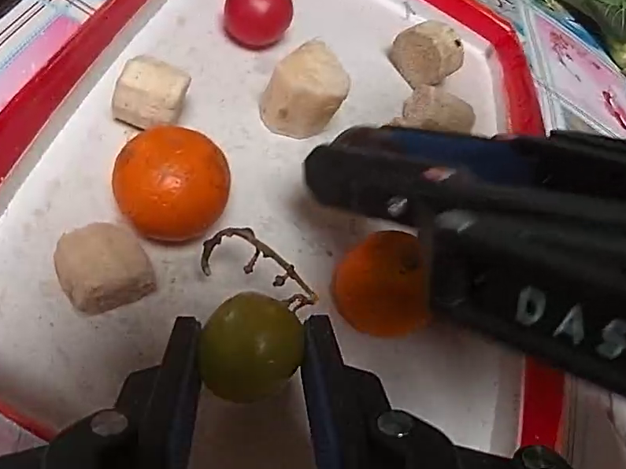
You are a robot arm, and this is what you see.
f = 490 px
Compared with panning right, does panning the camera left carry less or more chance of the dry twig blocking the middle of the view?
More
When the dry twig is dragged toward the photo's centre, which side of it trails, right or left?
Left
